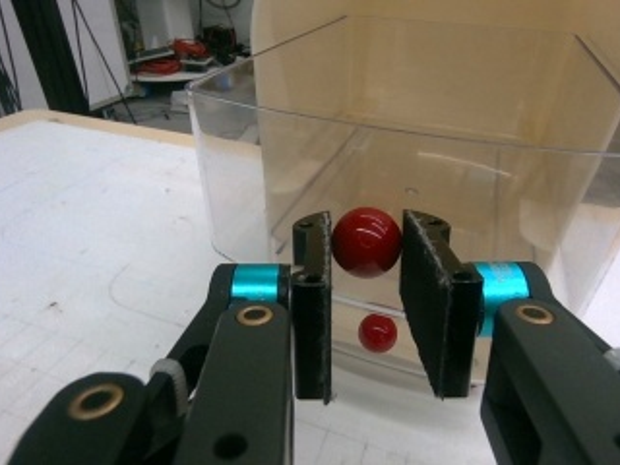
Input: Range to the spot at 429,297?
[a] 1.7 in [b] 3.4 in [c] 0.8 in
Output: b
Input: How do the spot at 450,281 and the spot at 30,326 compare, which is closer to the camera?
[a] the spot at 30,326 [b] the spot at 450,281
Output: b
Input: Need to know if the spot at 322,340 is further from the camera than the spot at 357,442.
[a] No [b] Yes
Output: a
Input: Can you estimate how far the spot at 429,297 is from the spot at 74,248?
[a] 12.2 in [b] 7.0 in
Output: a
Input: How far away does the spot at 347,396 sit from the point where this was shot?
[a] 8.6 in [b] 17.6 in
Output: a
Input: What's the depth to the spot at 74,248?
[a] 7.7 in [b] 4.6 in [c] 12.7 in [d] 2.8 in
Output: c
